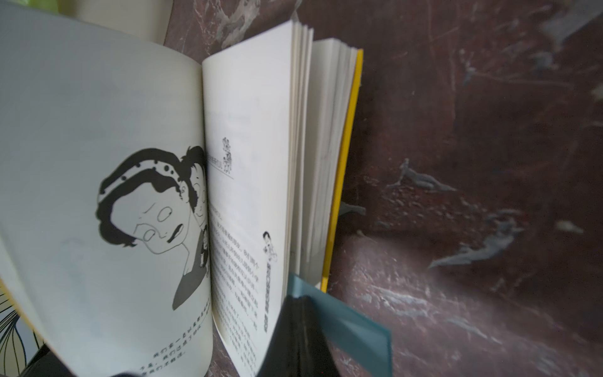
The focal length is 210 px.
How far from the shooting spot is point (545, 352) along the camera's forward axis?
0.08m

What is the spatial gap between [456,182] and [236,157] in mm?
106

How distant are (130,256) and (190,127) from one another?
7.6 cm

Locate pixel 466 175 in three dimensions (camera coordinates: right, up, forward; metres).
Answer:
(0.070, 0.004, 0.087)

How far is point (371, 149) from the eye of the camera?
10.8cm

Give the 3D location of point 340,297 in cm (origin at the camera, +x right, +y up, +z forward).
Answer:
(2.8, -6.7, 13.6)

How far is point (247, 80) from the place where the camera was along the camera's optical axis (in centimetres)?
9.6

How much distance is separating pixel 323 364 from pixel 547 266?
8.8 centimetres

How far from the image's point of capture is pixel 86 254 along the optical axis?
9.7 centimetres

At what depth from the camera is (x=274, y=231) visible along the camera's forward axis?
0.327 ft

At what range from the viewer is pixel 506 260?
84 millimetres

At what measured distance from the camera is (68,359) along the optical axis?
11.5 centimetres

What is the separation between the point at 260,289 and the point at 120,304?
0.07 m

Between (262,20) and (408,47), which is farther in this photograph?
(262,20)

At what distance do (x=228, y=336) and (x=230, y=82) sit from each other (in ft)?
0.59

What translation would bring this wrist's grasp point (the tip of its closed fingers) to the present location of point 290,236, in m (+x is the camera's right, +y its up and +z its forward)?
(-0.003, 0.029, 0.001)

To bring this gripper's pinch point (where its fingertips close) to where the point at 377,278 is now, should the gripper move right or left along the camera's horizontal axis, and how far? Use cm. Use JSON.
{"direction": "right", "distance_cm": 4.5}

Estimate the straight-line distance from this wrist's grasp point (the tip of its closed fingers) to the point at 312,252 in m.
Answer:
0.02

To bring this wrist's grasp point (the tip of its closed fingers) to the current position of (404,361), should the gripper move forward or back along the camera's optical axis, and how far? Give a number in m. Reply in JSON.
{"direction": "forward", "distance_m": 0.021}

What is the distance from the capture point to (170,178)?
0.12 metres

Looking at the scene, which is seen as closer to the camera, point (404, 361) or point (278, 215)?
point (278, 215)

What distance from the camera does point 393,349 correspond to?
11.9 centimetres

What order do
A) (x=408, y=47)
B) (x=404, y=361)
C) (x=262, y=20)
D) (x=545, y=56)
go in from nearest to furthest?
(x=545, y=56) < (x=408, y=47) < (x=404, y=361) < (x=262, y=20)

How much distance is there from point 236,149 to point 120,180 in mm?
56

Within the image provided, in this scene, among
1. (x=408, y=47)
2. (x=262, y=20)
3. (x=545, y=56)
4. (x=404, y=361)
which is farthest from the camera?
(x=262, y=20)

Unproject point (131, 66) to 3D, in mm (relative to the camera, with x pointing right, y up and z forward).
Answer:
(-76, 51, 97)
